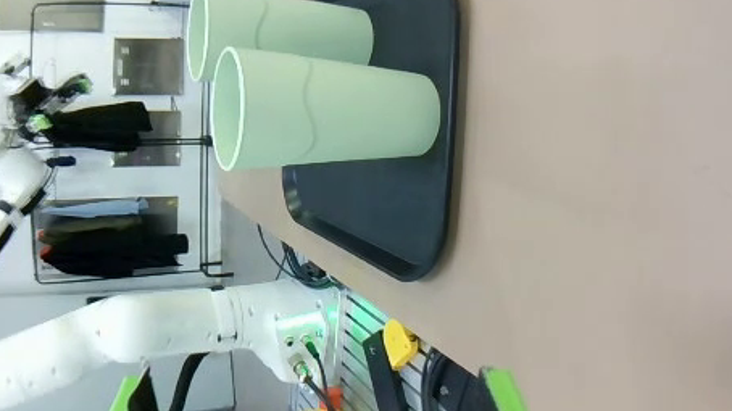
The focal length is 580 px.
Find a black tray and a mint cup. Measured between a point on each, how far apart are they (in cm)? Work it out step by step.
Black tray: pixel (382, 208), depth: about 52.0 cm
Mint cup: pixel (228, 18), depth: about 45.2 cm
Difference in the image plane: about 20.2 cm
Depth difference = 52.0 - 45.2 = 6.8 cm
Straight-line distance = sqrt(difference in the image plane^2 + depth difference^2) = sqrt(20.2^2 + 6.8^2) = 21.3 cm
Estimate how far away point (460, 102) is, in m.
0.41
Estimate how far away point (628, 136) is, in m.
0.28
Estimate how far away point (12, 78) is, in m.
0.92
